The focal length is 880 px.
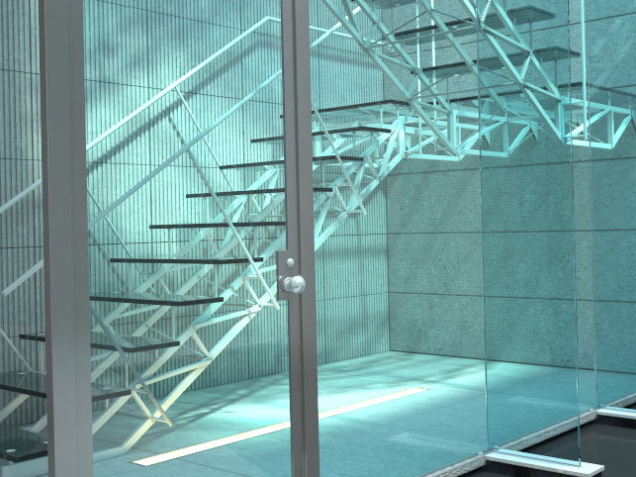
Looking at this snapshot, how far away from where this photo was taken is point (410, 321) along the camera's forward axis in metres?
2.99

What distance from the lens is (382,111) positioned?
2.88 meters

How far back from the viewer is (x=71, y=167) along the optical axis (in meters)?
2.05

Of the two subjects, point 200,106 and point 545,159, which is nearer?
point 200,106

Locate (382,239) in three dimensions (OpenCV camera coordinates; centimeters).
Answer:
(21, 0, 288)

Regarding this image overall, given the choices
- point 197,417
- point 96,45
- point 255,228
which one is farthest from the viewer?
point 255,228

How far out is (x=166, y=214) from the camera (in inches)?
88.5

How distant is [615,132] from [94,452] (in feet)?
9.17

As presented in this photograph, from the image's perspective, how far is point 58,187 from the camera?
79.3 inches

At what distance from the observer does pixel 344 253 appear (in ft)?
8.99

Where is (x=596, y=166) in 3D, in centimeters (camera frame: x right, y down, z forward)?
(129, -33, 398)

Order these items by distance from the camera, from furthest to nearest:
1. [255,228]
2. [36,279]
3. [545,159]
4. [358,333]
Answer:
1. [36,279]
2. [545,159]
3. [358,333]
4. [255,228]

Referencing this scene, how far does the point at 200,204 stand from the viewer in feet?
7.64

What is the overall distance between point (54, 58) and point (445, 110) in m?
1.56

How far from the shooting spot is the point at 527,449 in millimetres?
3214

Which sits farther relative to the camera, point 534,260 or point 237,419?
point 534,260

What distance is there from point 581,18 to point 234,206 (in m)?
2.30

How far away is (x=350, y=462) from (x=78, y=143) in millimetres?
1327

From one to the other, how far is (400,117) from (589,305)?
1.58 metres

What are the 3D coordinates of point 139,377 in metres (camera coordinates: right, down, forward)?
(-0.44, 0.34, 2.19)

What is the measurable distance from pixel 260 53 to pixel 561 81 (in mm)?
1187

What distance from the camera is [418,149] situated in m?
3.03

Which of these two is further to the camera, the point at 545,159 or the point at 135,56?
the point at 545,159
